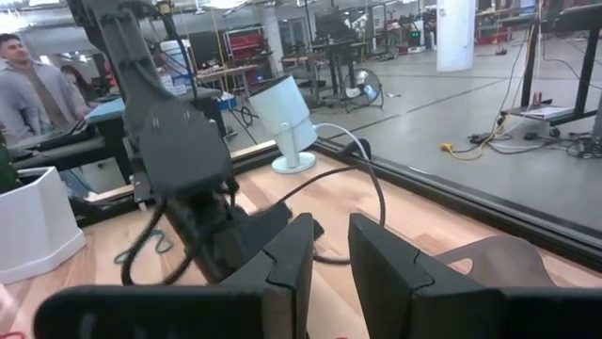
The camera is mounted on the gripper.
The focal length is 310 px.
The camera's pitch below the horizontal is 23 deg.
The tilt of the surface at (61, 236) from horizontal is 86 deg.
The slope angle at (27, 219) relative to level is 86 deg.
